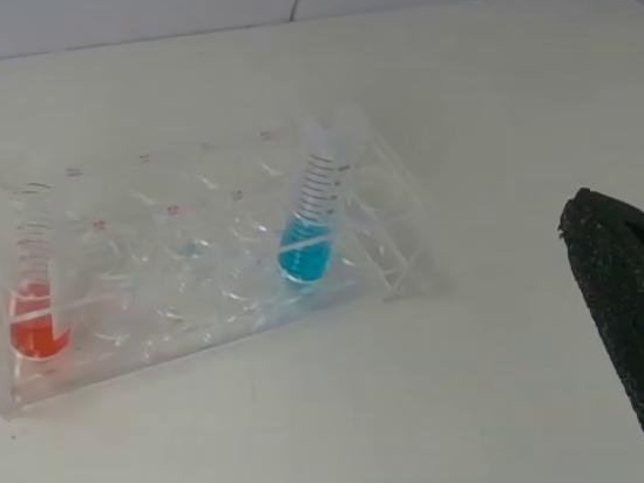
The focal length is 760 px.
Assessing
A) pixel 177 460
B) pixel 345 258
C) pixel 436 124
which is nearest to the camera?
pixel 177 460

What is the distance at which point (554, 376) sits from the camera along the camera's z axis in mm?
479

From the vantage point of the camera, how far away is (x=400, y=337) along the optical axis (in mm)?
464

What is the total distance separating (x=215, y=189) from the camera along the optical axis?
487 millimetres

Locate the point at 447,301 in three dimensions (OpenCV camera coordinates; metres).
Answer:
(0.077, 0.038, 0.493)

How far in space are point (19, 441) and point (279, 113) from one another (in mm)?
302

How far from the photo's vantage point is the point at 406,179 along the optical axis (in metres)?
0.551

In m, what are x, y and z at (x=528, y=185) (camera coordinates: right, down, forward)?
(0.149, -0.041, 0.586)

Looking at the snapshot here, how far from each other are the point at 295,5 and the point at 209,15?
0.078m

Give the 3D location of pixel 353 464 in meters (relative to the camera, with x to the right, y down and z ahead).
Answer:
(0.015, 0.117, 0.401)

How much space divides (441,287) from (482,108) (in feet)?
0.646

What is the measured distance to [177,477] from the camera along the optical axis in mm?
366

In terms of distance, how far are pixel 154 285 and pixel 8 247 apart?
86 millimetres

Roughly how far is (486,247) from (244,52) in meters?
0.233

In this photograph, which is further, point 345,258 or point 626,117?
point 626,117

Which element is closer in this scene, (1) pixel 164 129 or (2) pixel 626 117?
(1) pixel 164 129

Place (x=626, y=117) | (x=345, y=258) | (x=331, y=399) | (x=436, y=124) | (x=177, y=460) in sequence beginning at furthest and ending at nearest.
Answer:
(x=626, y=117)
(x=436, y=124)
(x=345, y=258)
(x=331, y=399)
(x=177, y=460)

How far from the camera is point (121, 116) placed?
50.4 cm

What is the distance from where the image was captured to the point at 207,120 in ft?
1.725

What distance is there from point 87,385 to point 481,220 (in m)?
0.299

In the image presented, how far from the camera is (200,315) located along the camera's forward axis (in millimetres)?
423

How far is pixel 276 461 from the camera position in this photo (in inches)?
15.29
